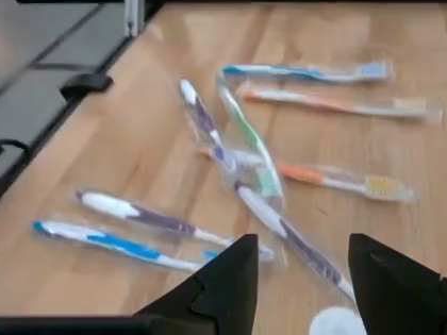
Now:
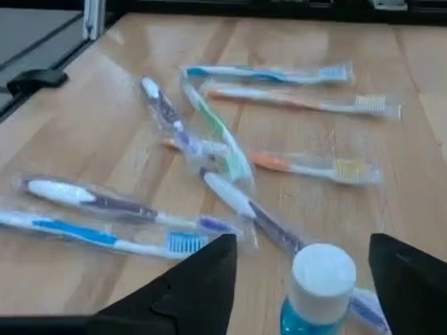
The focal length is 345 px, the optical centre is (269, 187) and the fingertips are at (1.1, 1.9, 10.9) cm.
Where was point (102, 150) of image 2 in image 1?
[145, 160]
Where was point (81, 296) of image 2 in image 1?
[129, 307]
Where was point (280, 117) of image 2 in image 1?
[315, 121]
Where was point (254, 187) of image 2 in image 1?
[286, 205]
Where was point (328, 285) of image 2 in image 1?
out of view
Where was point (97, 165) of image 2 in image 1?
[140, 176]
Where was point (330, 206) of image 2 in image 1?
[361, 223]
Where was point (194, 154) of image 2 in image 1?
[228, 169]
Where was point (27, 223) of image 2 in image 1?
[82, 237]
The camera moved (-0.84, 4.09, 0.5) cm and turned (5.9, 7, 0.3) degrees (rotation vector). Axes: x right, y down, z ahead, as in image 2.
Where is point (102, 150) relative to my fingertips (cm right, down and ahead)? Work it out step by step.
Same point in image 1: (145, 160)
Lens distortion: small
Without the rotation = (145, 160) rotated by (-5.9, -7, -0.3) degrees = (95, 196)
Disparity in y = 196 − 150 = 46 px
Pixels from centre = 196 − 187 = 9 px
Depth = (focal length × move down − pixels from centre × move ahead) ÷ disparity = (345 × 4.09 − 9 × 0.5) ÷ 46 = (1411.05 − 4.5) ÷ 46 = 1406.55 ÷ 46 = 30.6 cm
Right of the camera = (x − centre x) × depth ÷ focal length = (102 − 269) × 30.6 ÷ 345 = -14.8 cm
Down from the camera = (y − centre y) × depth ÷ focal length = (150 − 187) × 30.6 ÷ 345 = -3.3 cm
From the fingertips = (right, down, depth) − fingertips = (-14.8, -3.3, 30.6) − (1.1, 1.9, 10.9) = (-15.9, -5.2, 19.7) cm
If I closed now, would that point be between the fingertips? no
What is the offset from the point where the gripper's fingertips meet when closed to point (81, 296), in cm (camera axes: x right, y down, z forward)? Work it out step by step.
Same point in image 1: (129, 307)
Lens distortion: small
Without the rotation = (129, 307) rotated by (-5.9, -7, -0.3) degrees = (70, 358)
Disparity in y = 358 − 296 = 62 px
Pixels from centre = 358 − 187 = 171 px
Depth = (focal length × move down − pixels from centre × move ahead) ÷ disparity = (345 × 4.09 − 171 × 0.5) ÷ 62 = (1411.05 − 85.5) ÷ 62 = 1325.55 ÷ 62 = 21.4 cm
Right of the camera = (x − centre x) × depth ÷ focal length = (81 − 269) × 21.4 ÷ 345 = -11.7 cm
Down from the camera = (y − centre y) × depth ÷ focal length = (296 − 187) × 21.4 ÷ 345 = 6.8 cm
From the fingertips = (right, down, depth) − fingertips = (-11.7, 6.8, 21.4) − (1.1, 1.9, 10.9) = (-12.8, 4.9, 10.5) cm
If I closed now, would that point be between the fingertips? no
